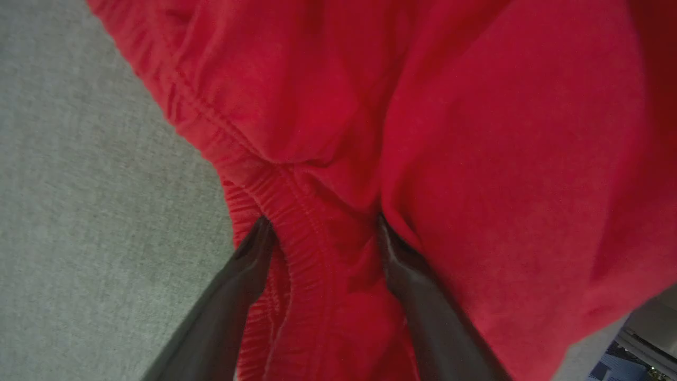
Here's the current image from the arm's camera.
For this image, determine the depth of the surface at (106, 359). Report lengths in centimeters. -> Approximately 11.7 centimeters
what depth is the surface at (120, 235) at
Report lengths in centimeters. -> Approximately 10.4 centimeters
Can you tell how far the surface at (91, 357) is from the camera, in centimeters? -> Approximately 11.8 centimeters
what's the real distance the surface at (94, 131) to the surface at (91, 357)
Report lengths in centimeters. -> Approximately 10.9 centimeters
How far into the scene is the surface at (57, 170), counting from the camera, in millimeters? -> Approximately 103 millimeters
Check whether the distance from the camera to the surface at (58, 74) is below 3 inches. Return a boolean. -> False
